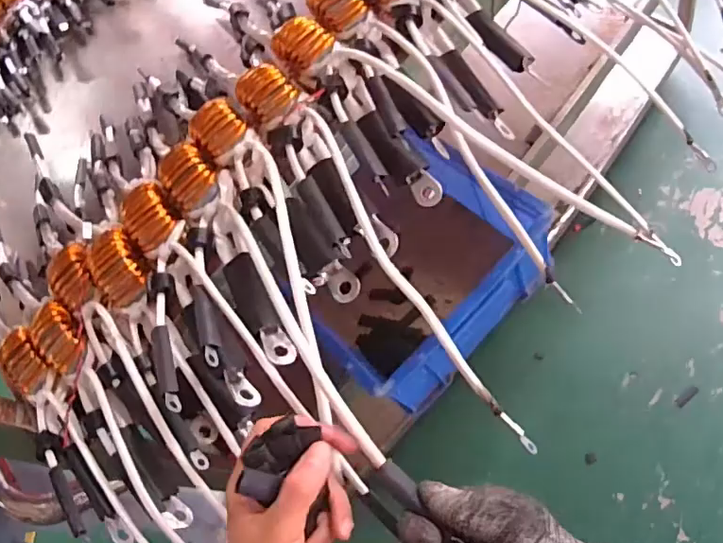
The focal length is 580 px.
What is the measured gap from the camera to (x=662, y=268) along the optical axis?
1.252 meters

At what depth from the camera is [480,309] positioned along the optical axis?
67.1 centimetres

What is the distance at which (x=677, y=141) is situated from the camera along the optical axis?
138.2 centimetres

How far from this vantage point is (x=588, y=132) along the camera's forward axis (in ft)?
4.291

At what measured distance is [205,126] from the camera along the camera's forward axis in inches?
18.28

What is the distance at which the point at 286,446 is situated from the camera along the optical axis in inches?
12.41

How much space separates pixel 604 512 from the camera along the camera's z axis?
111.6cm

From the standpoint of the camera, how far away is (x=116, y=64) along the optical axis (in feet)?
2.303

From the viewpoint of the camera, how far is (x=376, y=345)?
83.3 cm
